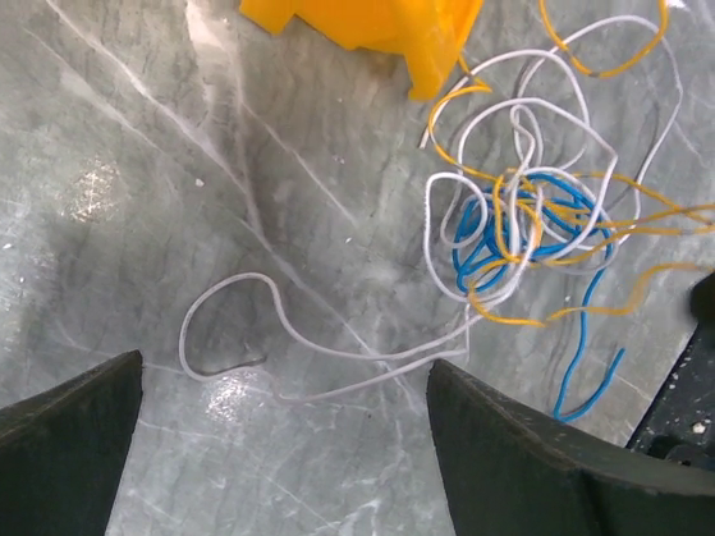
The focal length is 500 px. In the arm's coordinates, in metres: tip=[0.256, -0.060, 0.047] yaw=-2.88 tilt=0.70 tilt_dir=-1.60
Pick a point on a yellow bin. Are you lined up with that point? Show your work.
Yellow bin: pixel (426, 31)
Where the gripper would land if it went straight down: (263, 334)
Gap right in the image ≈ 0.034 m
Gap up in the image ≈ 0.090 m
Image right, in the arm's axes = (cos(yaw), sin(yaw)) = (cos(-2.88), sin(-2.88)) = (-0.966, -0.259)
Image up, in the arm's axes = (-sin(yaw), cos(yaw)) = (0.259, -0.966)
Move = gap right × image right + gap up × image up = 0.034 × (-0.966, -0.259) + 0.090 × (0.259, -0.966) = (-0.010, -0.096) m
Target = tip + move = (0.256, -0.060) + (-0.010, -0.096) = (0.246, -0.156) m
Distance to move = √((-0.010)² + (-0.096)²) = 0.097 m
Lined up (within 0.02 m)? 0.097 ≥ 0.02, so no
